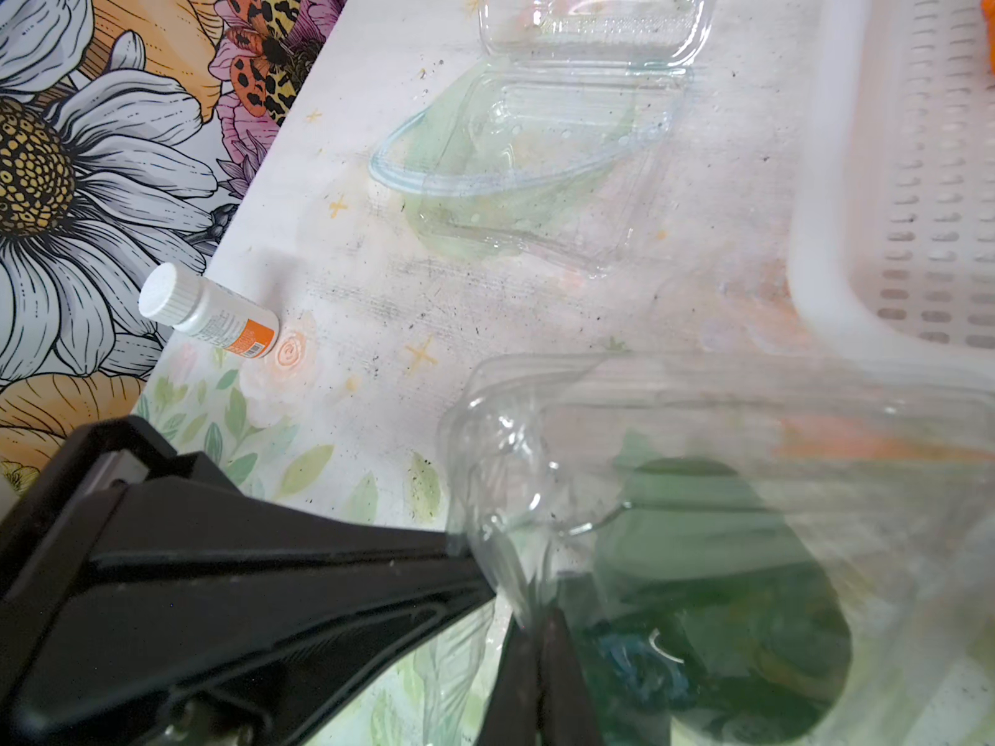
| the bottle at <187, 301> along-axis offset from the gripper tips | 225 mm |
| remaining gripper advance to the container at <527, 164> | 280 mm |
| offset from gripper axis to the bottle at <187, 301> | left: 248 mm, up: 7 mm |
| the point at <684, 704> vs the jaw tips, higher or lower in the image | lower |
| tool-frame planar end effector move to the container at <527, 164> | left: 8 mm, up: 88 mm |
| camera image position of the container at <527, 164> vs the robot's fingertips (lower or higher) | higher |
